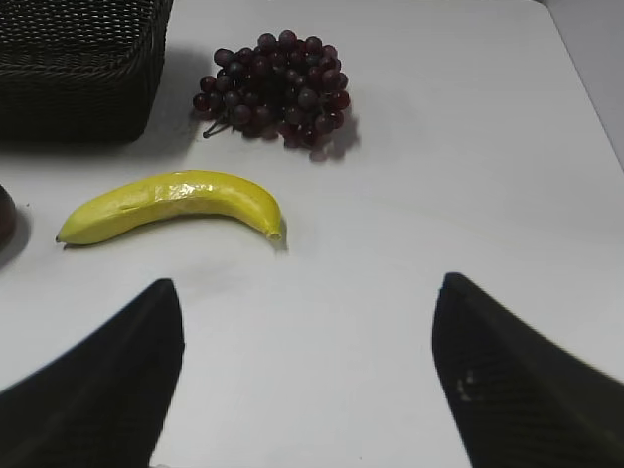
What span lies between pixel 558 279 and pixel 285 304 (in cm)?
22.6

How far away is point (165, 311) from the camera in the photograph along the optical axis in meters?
0.108

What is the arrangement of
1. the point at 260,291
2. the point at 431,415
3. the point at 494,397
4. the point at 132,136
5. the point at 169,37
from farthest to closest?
1. the point at 169,37
2. the point at 132,136
3. the point at 260,291
4. the point at 431,415
5. the point at 494,397

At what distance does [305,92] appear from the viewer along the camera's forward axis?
1.530ft

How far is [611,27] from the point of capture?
1.730ft

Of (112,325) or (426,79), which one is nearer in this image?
(112,325)

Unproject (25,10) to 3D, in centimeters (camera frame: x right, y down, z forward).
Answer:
(-32.3, -25.2, 54.7)

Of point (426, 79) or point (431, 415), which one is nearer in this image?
point (431, 415)

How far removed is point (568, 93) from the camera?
553 mm

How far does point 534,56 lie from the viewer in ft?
1.962

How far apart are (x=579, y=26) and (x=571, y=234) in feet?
1.035

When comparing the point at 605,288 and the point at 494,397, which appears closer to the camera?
the point at 494,397

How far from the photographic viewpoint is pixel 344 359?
0.366 meters

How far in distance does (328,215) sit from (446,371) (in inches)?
13.30

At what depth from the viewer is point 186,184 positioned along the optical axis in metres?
0.429

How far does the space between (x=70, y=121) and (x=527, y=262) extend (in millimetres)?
431

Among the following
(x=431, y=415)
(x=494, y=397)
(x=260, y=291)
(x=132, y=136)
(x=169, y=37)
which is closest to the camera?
(x=494, y=397)

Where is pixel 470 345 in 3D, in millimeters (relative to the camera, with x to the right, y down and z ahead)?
(32, 22, 100)

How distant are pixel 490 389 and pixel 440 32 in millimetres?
628

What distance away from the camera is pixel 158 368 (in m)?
0.105

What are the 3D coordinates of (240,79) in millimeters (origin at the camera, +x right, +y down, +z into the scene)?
(-72, -157, 492)

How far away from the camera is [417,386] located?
35.3 cm

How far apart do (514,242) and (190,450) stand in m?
0.306
